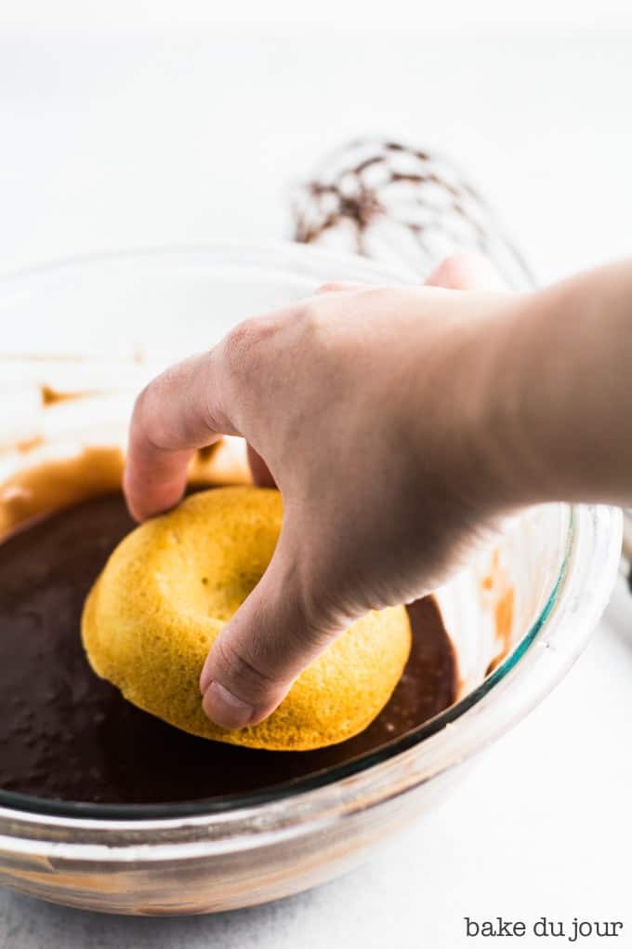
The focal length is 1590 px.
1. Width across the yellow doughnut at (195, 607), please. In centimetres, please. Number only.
7.6
